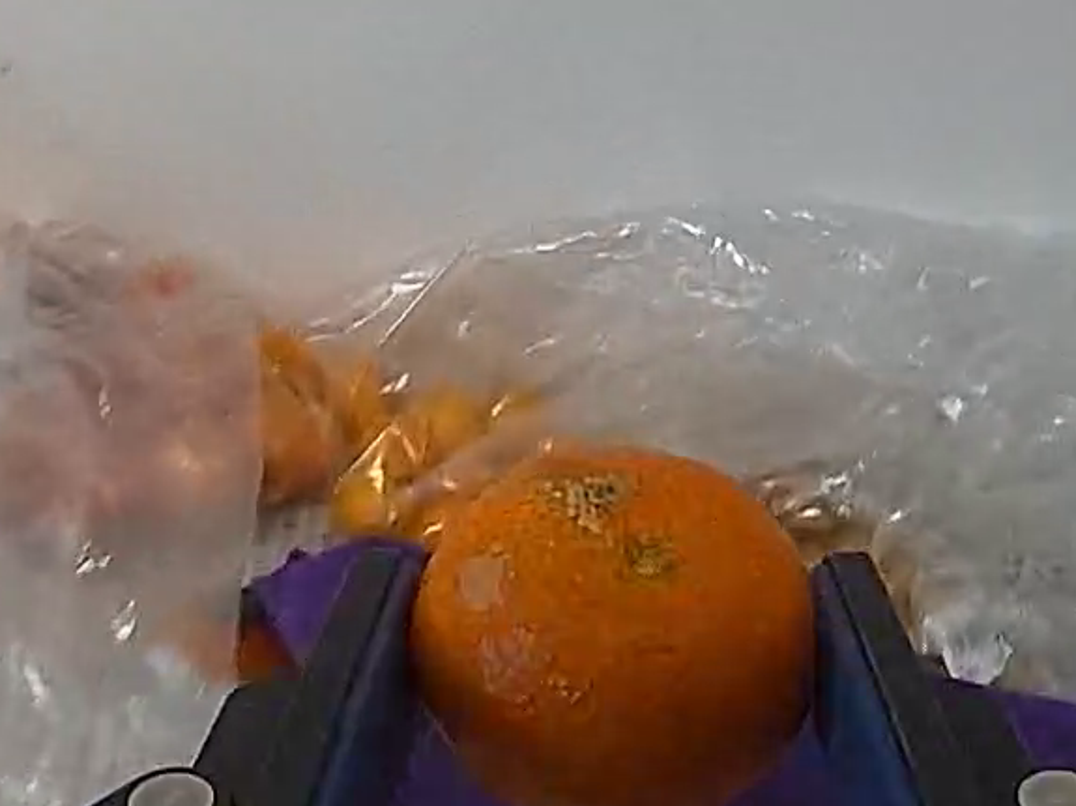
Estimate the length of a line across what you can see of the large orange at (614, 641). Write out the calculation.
Actual span ≈ 3.9 cm
Edges: (412, 641), (811, 641)
Span in the image = 811 − 412 = 399 px
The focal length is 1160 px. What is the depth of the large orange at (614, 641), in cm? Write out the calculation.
Depth = focal length × actual span / span in the image = 1160 × 3.9 / 399 = 11.3 cm
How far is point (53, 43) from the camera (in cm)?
39.4
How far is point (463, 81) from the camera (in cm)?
42.2
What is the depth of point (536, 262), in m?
0.405
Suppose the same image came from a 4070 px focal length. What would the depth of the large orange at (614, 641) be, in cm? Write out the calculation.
Depth = focal length × actual span / span in the image = 4070 × 3.9 / 399 = 39.8 cm
